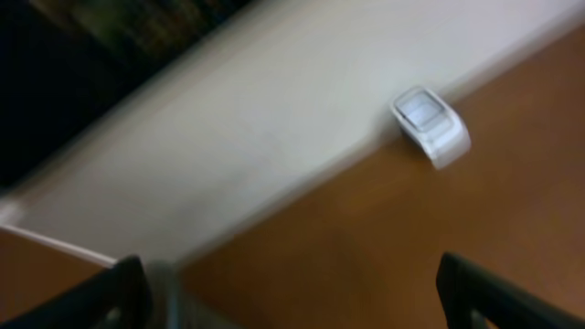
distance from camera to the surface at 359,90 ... 62 cm
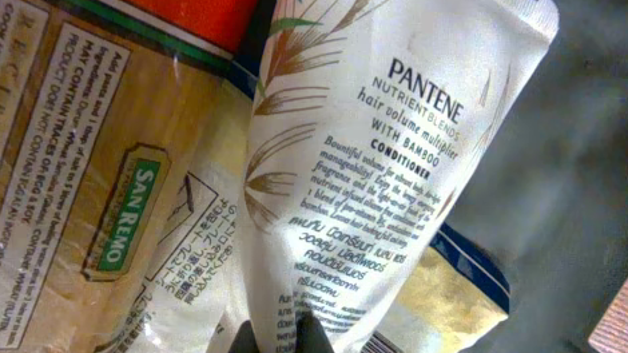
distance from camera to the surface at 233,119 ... 10 cm
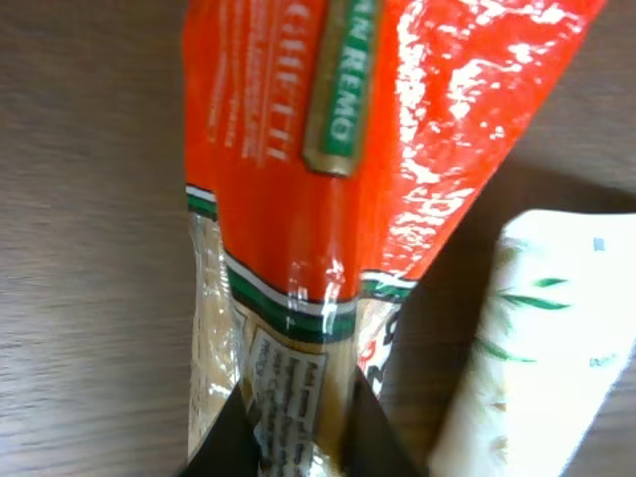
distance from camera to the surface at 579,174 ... 14 cm
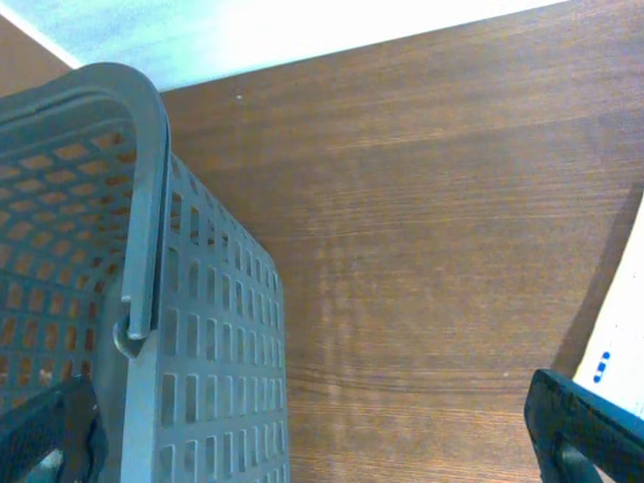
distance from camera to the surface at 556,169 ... 44 cm
